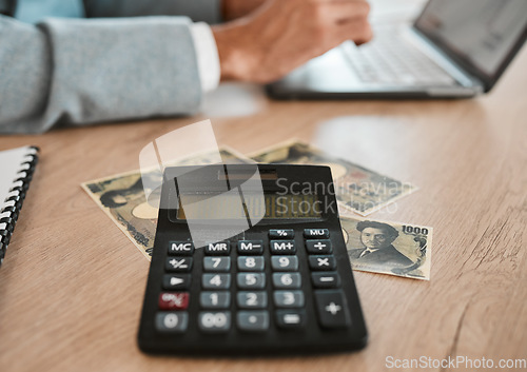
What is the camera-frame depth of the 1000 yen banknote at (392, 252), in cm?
35.5
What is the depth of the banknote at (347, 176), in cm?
44.9
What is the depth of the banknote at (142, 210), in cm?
40.7
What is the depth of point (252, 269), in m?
0.301
